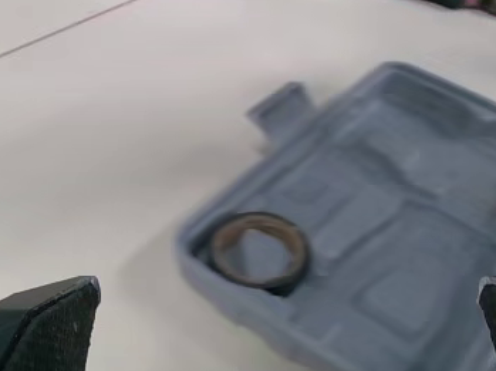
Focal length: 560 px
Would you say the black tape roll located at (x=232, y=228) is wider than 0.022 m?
Yes
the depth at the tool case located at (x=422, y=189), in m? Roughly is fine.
0.27 m
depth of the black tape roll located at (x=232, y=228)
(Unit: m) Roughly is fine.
0.24 m
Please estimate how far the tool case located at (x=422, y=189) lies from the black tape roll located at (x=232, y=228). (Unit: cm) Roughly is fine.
10 cm
